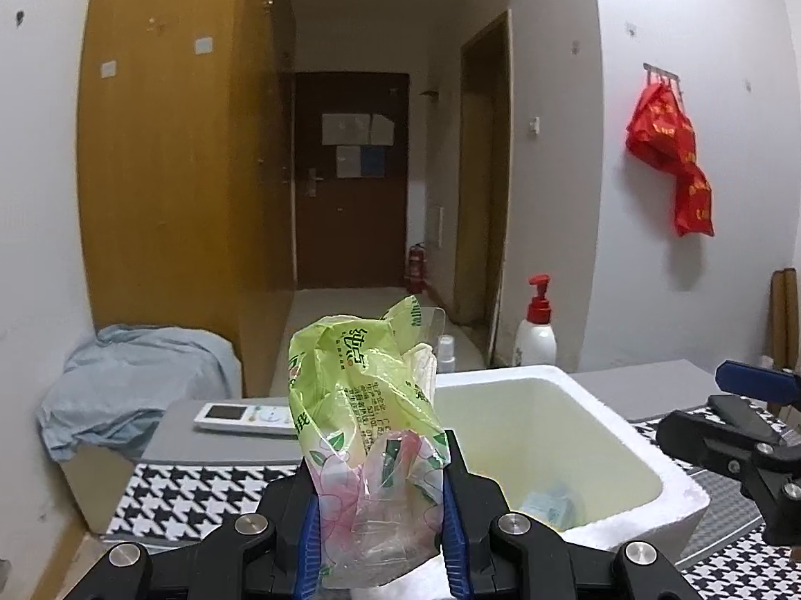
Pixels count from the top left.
Input: Is it left or right that the blue-grey cloth at column 113, row 393 needs to move in order to be horizontally centred in the image?
Output: right
Input: Is the white foam box at column 529, row 427 farther from the camera than the green plastic pack? Answer farther if so, closer if not.
Output: farther
Input: In relation to the green plastic pack, is the white remote right or left in the image?
Output: left
